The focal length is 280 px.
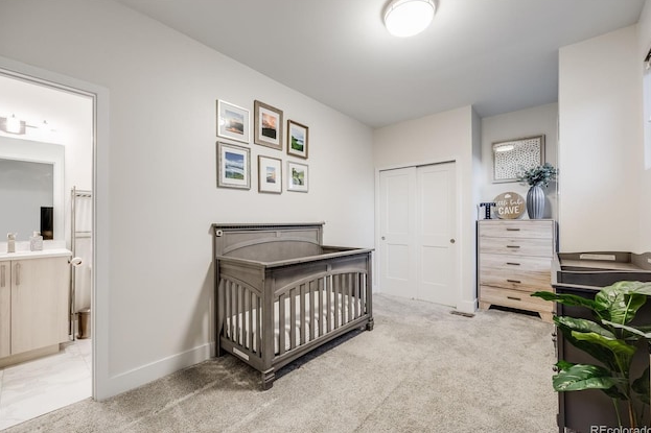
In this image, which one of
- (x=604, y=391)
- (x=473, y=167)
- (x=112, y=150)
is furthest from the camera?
(x=473, y=167)

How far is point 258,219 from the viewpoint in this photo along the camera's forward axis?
265 cm

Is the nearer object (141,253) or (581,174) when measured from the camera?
(141,253)

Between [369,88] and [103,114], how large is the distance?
241cm

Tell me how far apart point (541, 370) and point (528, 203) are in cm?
201

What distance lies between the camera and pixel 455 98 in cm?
327

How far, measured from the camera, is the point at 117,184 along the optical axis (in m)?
1.80

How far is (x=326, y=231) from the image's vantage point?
3.48 metres

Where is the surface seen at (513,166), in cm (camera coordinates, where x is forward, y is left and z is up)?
(364, -246, 65)

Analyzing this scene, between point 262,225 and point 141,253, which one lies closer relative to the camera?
point 141,253

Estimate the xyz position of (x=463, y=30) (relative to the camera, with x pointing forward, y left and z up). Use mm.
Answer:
(2075, -1029, 1388)

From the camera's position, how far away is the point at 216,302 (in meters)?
2.28

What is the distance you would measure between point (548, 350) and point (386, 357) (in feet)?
4.56

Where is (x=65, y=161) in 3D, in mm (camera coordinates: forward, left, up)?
(2779, 2625, 558)

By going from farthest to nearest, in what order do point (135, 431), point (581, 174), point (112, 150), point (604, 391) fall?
1. point (581, 174)
2. point (112, 150)
3. point (135, 431)
4. point (604, 391)

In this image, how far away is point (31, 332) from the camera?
85.8 inches

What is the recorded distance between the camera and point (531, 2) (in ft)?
5.99

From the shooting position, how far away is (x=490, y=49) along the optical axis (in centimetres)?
232

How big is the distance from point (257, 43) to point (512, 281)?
3.62 metres

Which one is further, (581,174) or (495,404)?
(581,174)

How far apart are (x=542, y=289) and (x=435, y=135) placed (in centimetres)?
221

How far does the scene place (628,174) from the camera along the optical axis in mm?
2073

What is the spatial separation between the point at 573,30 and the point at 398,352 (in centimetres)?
286
